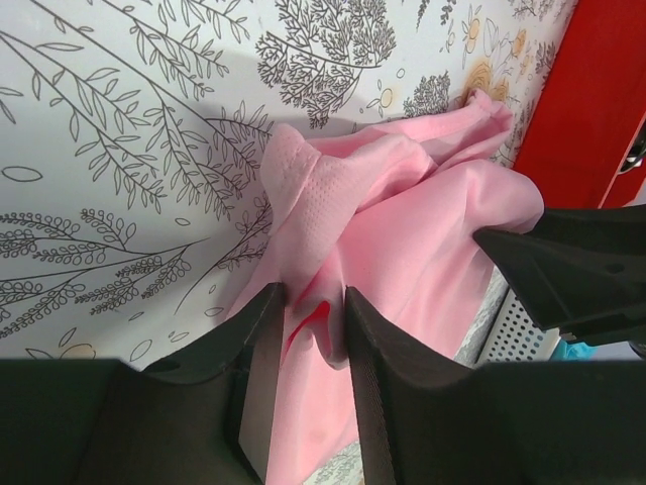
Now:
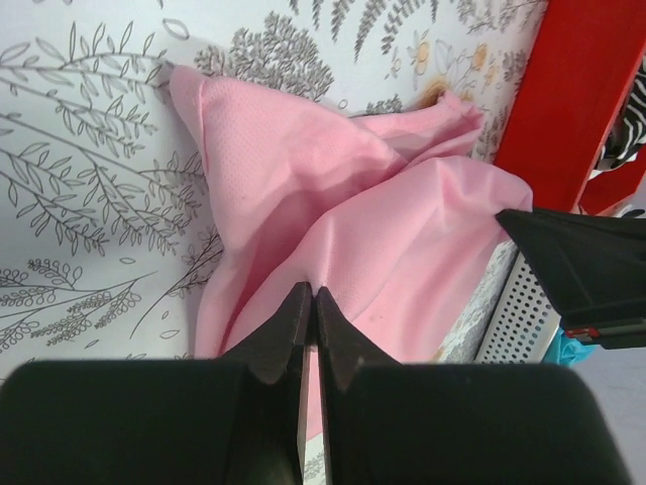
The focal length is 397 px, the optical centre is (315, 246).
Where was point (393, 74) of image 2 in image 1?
[446, 48]
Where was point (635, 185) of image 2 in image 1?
[636, 191]
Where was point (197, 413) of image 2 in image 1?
on the gripper
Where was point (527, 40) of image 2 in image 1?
[558, 33]
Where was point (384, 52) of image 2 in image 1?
[442, 22]
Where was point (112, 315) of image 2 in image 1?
[160, 285]
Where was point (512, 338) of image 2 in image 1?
[516, 341]
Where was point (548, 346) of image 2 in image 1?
[554, 348]
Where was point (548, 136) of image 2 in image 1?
[576, 131]
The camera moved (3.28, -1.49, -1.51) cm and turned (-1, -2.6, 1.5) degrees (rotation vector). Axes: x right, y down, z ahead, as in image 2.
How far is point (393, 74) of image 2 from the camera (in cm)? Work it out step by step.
Match in image 1: (446, 48)
Lens distortion: small
Corrected for the turn = (446, 48) rotated by (1, 2.6, -1.5) degrees = (462, 32)
Parallax in x = 462 - 393 = 69 px
Pixels from centre = 462 - 315 = 147 px
Depth = (focal length * move right - pixels from centre * move ahead) / parallax = (397 * 3.28 - 147 * (-1.51)) / 69 = (1302.16 - (-221.97)) / 69 = 1524.13 / 69 = 22.1 cm
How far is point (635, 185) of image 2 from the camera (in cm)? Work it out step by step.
Match in image 1: (636, 191)
Lens distortion: small
Corrected for the turn = (636, 191) rotated by (1, 2.6, -1.5) degrees = (666, 173)
Parallax in x = 666 - 635 = 31 px
Pixels from centre = 666 - 315 = 351 px
Depth = (focal length * move right - pixels from centre * move ahead) / parallax = (397 * 3.28 - 351 * (-1.51)) / 31 = (1302.16 - (-530.01)) / 31 = 1832.17 / 31 = 59.1 cm
